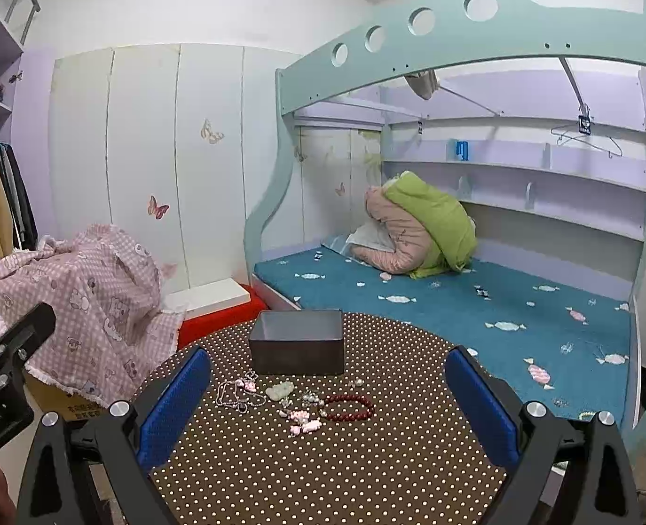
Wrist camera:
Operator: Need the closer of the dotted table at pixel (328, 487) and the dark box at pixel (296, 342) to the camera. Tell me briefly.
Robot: Looks like the dotted table.
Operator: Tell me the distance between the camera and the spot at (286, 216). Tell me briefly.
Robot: The spot at (286, 216) sits about 1.83 meters away.
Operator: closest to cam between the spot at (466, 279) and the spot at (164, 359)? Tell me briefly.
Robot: I'd say the spot at (164, 359).
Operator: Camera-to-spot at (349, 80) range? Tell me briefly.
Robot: Depth: 1.06 meters.
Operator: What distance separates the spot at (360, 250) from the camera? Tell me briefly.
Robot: 1.72 meters.
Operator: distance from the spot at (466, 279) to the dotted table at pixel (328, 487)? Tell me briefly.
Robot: They're about 1.42 meters apart.
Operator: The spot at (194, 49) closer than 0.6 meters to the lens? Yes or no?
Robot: No
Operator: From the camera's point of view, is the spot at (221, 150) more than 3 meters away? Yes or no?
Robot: No
